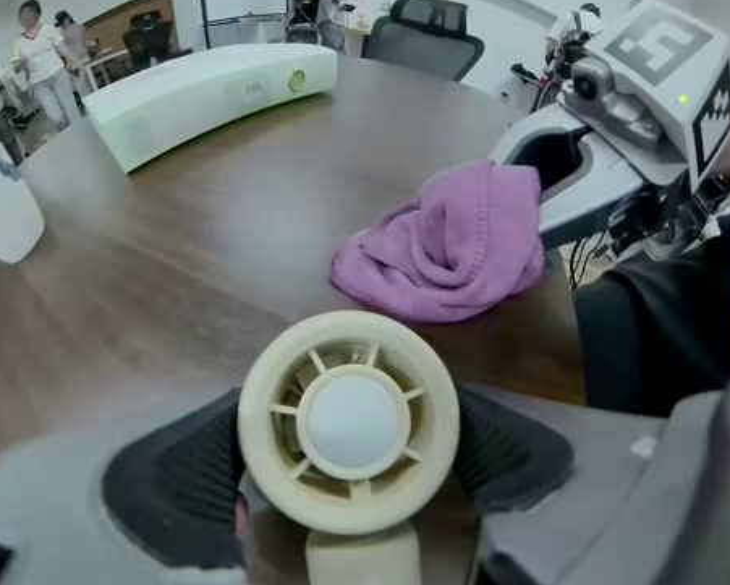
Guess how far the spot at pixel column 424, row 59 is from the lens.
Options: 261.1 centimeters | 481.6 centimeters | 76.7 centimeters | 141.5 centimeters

76.7 centimeters

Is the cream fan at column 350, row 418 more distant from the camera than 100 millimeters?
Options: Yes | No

No

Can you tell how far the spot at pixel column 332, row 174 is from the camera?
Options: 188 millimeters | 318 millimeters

188 millimeters

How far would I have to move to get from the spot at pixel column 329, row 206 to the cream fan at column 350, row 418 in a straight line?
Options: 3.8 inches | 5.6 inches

5.6 inches

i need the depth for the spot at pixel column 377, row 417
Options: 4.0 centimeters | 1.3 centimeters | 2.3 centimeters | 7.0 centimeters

7.0 centimeters

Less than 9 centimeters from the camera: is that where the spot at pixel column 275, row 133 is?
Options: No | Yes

No

